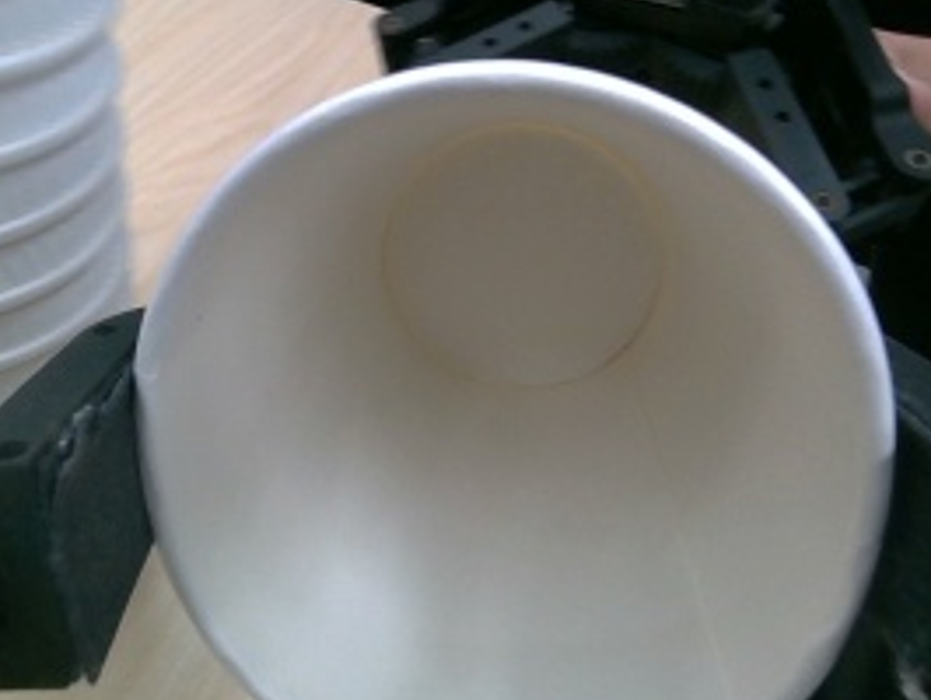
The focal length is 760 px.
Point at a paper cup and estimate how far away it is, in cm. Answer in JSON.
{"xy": [516, 414], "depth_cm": 13.2}
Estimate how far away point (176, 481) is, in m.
0.08
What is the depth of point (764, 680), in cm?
7.4
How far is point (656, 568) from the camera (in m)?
0.09
